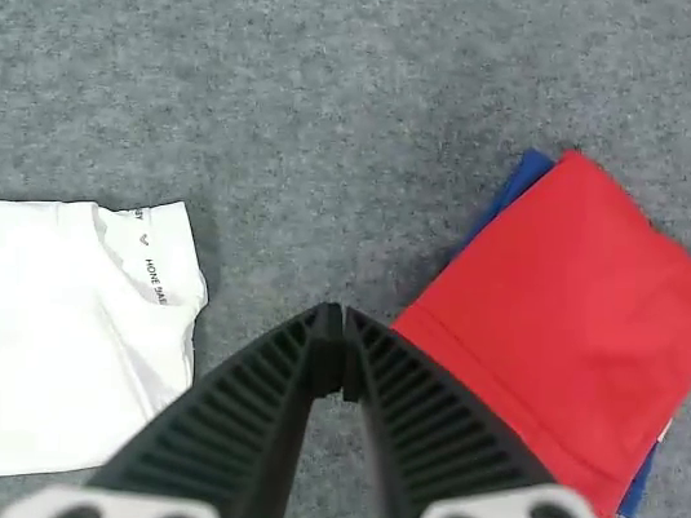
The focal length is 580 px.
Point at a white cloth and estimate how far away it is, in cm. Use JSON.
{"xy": [78, 296], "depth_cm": 30.2}
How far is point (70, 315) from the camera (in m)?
0.300
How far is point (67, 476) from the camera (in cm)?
29.2
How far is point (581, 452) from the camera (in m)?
0.300
